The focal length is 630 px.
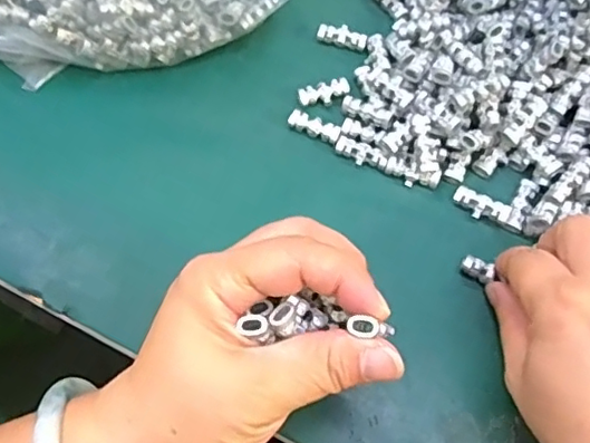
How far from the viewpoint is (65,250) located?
0.33 metres

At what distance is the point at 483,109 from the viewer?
33.7cm

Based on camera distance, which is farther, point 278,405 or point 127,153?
point 127,153

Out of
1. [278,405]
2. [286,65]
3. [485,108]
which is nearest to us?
[278,405]

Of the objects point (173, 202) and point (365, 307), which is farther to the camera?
point (173, 202)

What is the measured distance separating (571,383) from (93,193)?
25.0 cm

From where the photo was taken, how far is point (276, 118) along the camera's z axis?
36.2 cm

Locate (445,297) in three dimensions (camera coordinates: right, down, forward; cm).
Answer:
(7.6, 3.8, 32.3)

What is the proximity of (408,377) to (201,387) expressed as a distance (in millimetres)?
123

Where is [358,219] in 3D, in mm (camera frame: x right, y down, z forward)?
(34, -2, 339)

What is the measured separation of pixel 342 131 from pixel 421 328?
11.6 centimetres

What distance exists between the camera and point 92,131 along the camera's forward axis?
1.182ft

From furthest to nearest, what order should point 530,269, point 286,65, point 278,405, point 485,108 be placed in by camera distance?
point 286,65 → point 485,108 → point 530,269 → point 278,405

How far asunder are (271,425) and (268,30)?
25.0 centimetres

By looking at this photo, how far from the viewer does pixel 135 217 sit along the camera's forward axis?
1.110 ft

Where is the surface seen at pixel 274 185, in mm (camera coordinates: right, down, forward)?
(-11, -20, 348)

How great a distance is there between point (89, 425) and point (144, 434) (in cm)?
2.6

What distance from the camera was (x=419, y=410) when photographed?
0.30 m

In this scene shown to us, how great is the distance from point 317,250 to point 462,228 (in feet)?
0.45

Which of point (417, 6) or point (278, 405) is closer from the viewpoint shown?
point (278, 405)

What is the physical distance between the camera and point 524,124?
33.8 cm

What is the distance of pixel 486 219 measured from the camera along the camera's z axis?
13.26 inches

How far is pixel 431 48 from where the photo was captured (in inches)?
14.31
